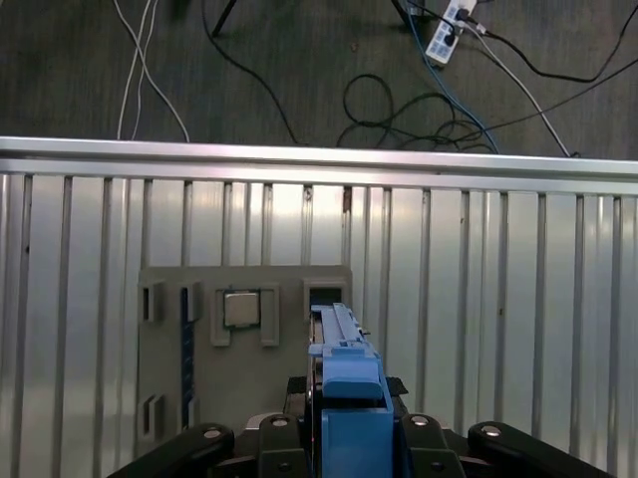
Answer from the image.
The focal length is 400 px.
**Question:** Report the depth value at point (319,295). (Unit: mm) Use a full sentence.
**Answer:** In this image, the depth of point (319,295) is roughly 361 mm.

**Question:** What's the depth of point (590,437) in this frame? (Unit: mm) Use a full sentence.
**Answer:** From the lens, point (590,437) is about 399 mm away.

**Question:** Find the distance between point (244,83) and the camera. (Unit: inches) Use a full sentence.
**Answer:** In camera coordinates, point (244,83) has a depth of 48.8 in.

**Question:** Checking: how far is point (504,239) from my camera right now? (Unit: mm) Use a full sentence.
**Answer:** The z-distance from the camera to point (504,239) is 404 mm.

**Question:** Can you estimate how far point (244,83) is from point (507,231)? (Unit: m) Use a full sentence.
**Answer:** The straight-line distance between point (507,231) and point (244,83) is 1.059 m.

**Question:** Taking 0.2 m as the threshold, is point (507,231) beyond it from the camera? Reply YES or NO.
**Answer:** YES

